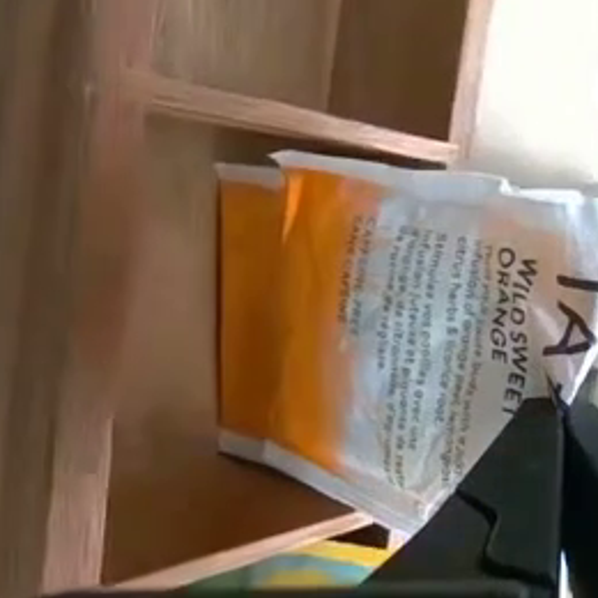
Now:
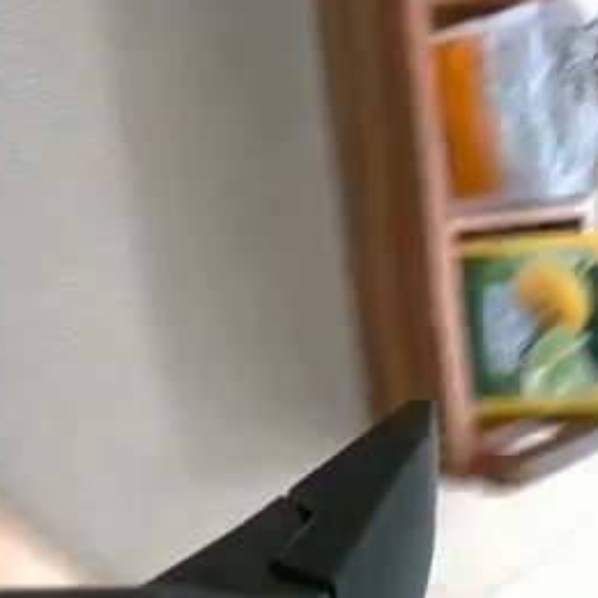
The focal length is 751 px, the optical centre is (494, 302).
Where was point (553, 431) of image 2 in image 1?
out of view
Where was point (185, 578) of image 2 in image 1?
on the gripper
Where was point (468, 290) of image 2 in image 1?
out of view
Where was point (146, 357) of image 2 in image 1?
out of view
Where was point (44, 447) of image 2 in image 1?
out of view
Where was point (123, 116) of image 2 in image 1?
out of view
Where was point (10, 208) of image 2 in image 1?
out of view
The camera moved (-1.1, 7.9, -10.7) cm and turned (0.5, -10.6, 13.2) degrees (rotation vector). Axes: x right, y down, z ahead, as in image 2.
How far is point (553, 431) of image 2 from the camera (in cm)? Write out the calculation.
Match in image 1: out of view, so can't triangulate
Depth by eye: about 25.7 cm
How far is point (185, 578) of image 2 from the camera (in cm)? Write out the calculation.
Match in image 1: it moves with the camera, so can't triangulate
Depth by eye: about 5.8 cm
